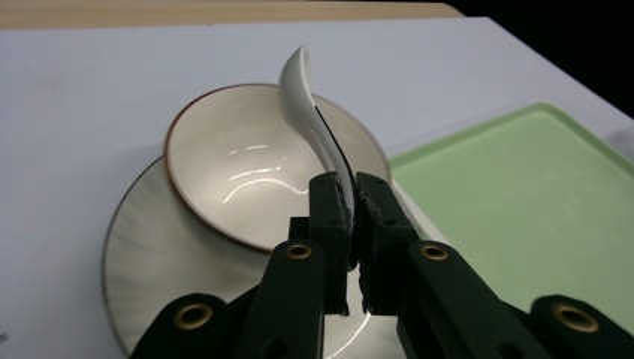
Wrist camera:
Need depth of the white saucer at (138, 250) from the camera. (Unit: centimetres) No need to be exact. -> Roughly 17 cm from the viewpoint.
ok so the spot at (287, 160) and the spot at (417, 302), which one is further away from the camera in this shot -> I'd go with the spot at (287, 160).
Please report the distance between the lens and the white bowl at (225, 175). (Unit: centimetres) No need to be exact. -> It's about 20 cm away.
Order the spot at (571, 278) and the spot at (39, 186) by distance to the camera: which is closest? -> I'd say the spot at (39, 186).
